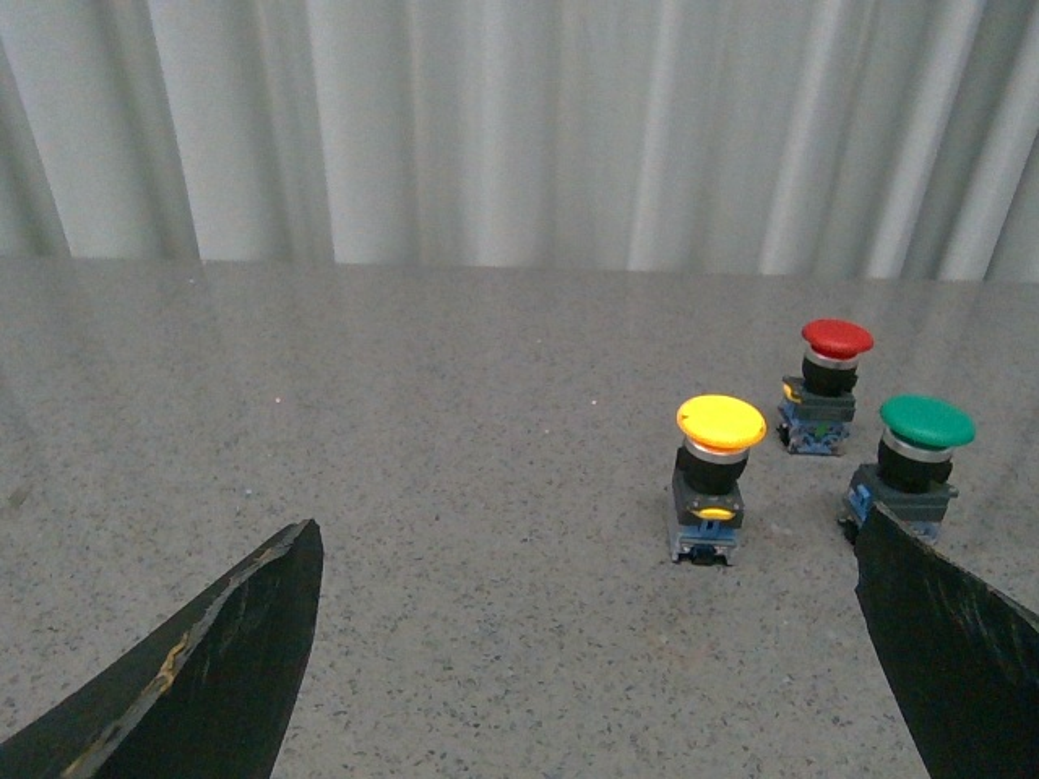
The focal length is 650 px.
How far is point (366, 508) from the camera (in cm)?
33.8
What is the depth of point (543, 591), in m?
0.29
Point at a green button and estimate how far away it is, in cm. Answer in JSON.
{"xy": [929, 422], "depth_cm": 27.9}
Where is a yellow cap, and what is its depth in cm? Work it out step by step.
Position in the image: (723, 422)
Opposite edges: (677, 422), (765, 422)
Span in pixels = 765 - 677 = 88 px
Physical span ≈ 3.8 cm
Depth = focal length · physical span / span in pixels = 650 · 3.8 / 88 = 28.1 cm
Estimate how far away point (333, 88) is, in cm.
61.3
